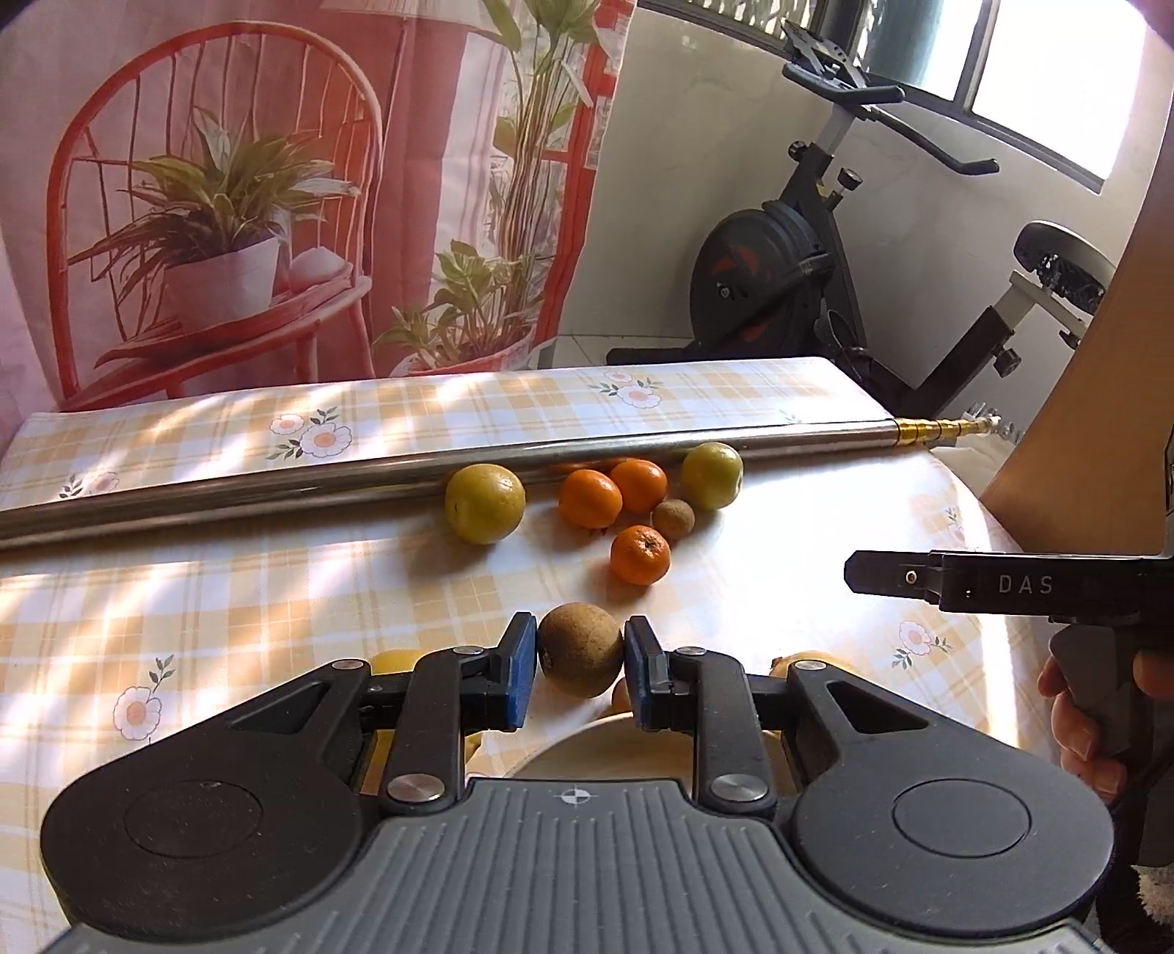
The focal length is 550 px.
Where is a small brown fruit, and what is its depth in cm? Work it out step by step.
Pixel: (580, 650)
Edges: (581, 602), (581, 698)
Size in the image = 698 - 602 = 96 px
Actual size: about 2.6 cm
Distance = focal length * actual size / size in the image = 550 * 2.6 / 96 = 14.9 cm
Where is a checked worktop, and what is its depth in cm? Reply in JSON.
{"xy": [221, 588], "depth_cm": 26.3}
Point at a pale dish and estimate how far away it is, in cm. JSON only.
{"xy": [588, 749], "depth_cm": 22.6}
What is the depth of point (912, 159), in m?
0.969
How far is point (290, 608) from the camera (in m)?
0.267
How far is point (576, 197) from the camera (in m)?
0.909
